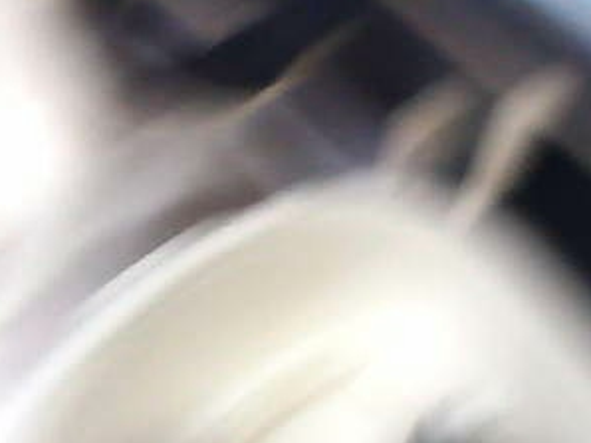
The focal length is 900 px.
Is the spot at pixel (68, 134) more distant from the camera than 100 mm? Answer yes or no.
Yes.

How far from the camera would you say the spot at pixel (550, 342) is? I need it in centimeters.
18.0 cm.

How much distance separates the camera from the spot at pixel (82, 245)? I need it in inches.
8.4 in.

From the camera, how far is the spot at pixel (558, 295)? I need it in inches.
6.9 in.

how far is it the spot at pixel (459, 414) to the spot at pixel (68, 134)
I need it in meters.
0.114 m.

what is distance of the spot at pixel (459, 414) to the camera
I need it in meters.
0.204 m.

